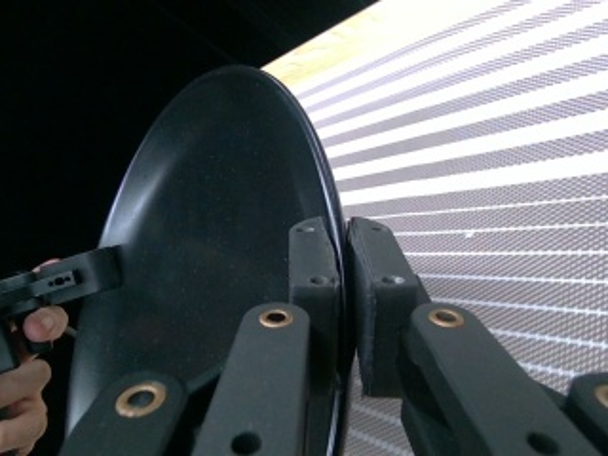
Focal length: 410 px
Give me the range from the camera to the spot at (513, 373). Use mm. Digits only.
57

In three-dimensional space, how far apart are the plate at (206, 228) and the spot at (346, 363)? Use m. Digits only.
0.13

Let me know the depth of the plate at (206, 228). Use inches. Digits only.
8

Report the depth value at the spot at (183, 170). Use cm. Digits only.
22

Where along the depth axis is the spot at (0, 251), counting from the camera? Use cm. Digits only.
91

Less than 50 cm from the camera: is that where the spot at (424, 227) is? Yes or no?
yes

